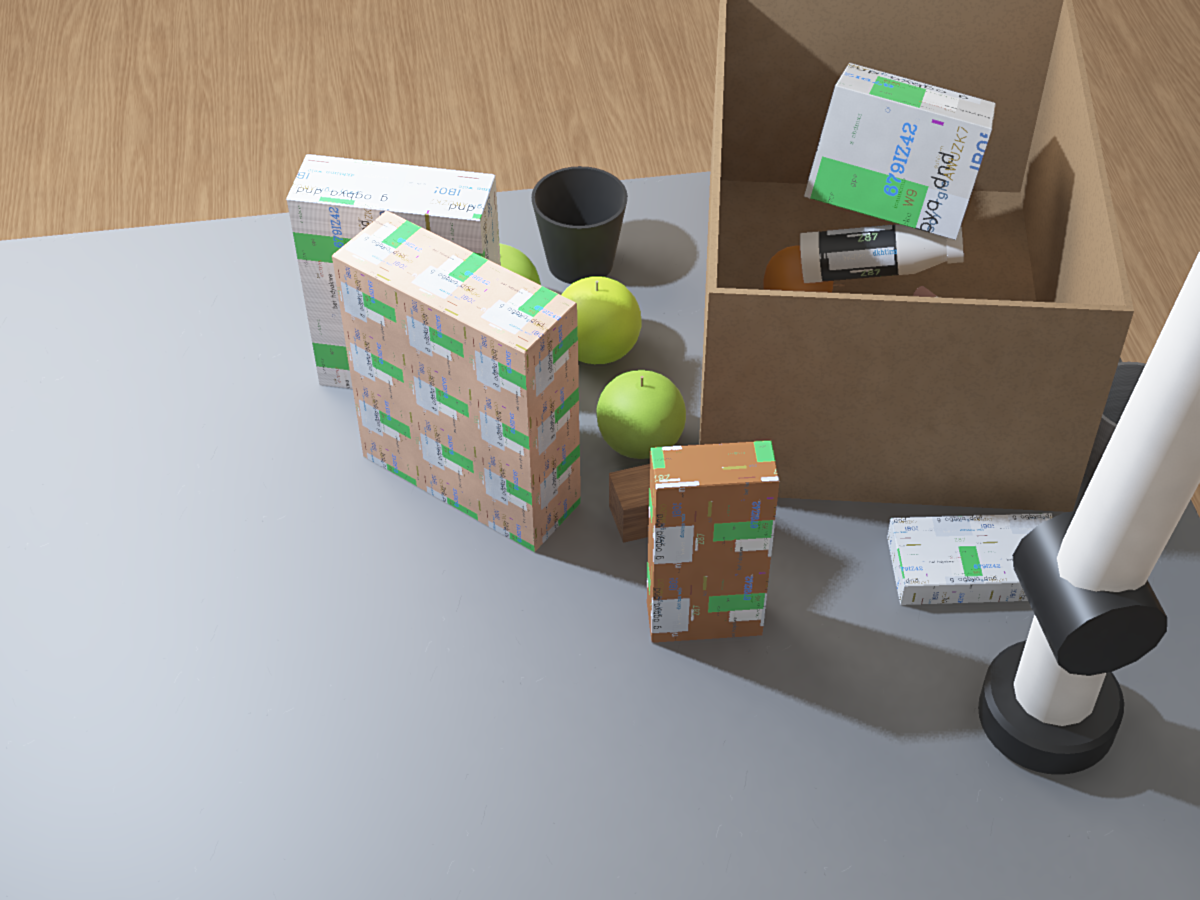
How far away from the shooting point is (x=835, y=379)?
129.9cm

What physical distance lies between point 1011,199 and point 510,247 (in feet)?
1.615

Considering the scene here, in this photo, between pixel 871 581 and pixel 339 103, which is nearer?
pixel 871 581

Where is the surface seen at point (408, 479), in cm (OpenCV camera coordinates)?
(-15.5, 2.4, 141.2)

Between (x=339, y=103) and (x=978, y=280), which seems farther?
(x=339, y=103)

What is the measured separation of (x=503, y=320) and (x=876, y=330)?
0.270 metres

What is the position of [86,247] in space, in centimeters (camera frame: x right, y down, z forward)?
(-47.5, -18.7, 161.0)

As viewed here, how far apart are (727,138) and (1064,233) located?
34.2 centimetres

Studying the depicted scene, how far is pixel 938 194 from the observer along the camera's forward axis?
4.615ft

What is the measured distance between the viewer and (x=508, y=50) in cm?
291.0

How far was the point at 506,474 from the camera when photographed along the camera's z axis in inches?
51.84

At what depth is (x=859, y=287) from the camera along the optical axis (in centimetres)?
156.5

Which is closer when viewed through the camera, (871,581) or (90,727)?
(90,727)

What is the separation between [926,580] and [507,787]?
13.90 inches

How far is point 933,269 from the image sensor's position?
1.581 m

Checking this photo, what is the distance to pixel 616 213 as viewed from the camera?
1.520 m

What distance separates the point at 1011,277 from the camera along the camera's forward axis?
5.163ft
